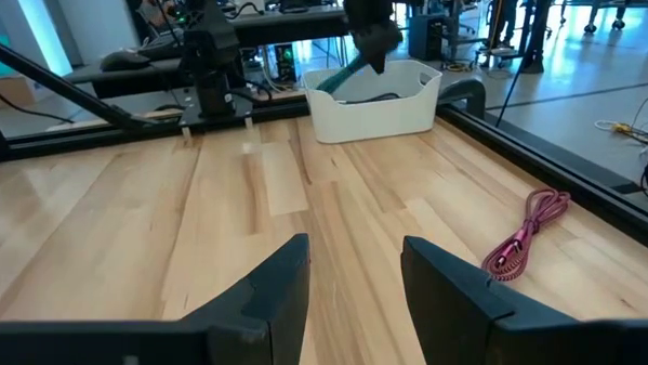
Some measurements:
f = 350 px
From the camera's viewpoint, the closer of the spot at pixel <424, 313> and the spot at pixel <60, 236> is the spot at pixel <424, 313>.
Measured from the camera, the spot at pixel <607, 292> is 25 centimeters away.
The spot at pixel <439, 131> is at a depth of 53 centimeters.
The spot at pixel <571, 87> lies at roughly 309 centimeters from the camera.
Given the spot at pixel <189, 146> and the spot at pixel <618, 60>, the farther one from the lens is the spot at pixel <618, 60>.
